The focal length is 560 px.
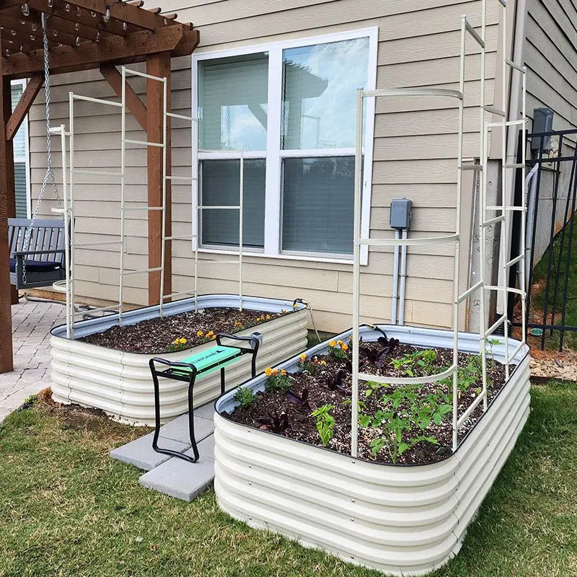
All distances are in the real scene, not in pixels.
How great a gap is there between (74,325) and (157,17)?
2.91 m

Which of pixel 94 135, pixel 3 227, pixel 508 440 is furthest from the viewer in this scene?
pixel 94 135

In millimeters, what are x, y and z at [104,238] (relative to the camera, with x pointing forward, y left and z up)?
(6320, 2097, 570)

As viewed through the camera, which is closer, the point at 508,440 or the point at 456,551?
the point at 456,551

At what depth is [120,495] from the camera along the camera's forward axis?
99.9 inches

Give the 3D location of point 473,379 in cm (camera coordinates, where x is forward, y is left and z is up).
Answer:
(301, -100, -49)

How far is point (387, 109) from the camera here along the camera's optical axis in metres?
4.44

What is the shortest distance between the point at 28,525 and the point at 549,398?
3085 millimetres

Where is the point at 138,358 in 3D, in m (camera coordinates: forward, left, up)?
(3.21, 0.87, -0.40)

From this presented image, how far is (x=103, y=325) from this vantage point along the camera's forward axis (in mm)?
4141

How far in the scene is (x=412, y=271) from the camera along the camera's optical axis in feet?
14.8

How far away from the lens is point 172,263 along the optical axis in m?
5.76

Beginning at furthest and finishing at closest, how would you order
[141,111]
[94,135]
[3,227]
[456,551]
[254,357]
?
[94,135], [141,111], [3,227], [254,357], [456,551]

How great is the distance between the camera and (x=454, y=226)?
4254mm

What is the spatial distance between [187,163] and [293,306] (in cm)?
197

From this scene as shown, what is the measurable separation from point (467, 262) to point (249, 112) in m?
2.43

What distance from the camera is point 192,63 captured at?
533 centimetres

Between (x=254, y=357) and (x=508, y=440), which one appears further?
(x=254, y=357)

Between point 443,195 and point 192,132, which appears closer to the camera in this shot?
point 443,195

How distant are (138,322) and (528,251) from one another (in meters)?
3.28

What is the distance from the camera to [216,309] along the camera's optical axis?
496 centimetres

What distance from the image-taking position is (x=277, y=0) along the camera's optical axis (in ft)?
15.9

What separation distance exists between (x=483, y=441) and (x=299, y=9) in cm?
390
